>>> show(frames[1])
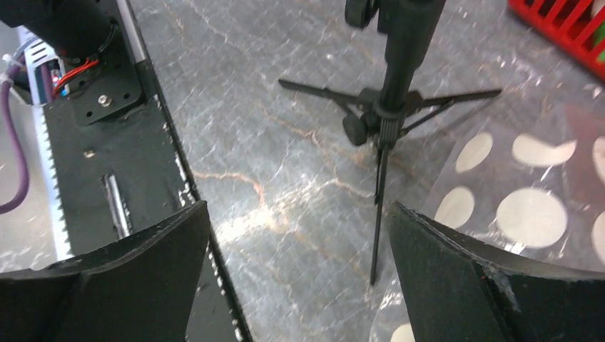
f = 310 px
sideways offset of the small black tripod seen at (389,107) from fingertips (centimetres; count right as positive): 5
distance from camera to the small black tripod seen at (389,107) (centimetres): 19
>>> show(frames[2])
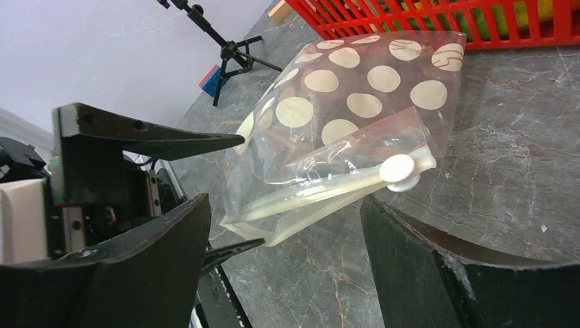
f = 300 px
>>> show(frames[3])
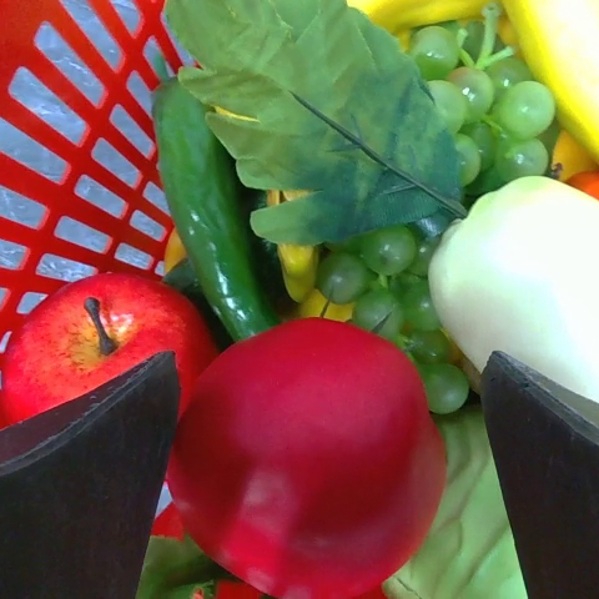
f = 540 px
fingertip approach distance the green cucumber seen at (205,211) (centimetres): 7
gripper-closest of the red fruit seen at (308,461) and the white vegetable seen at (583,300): red fruit
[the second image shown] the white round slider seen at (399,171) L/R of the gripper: right
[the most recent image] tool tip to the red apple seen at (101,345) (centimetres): 8
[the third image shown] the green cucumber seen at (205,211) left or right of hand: left
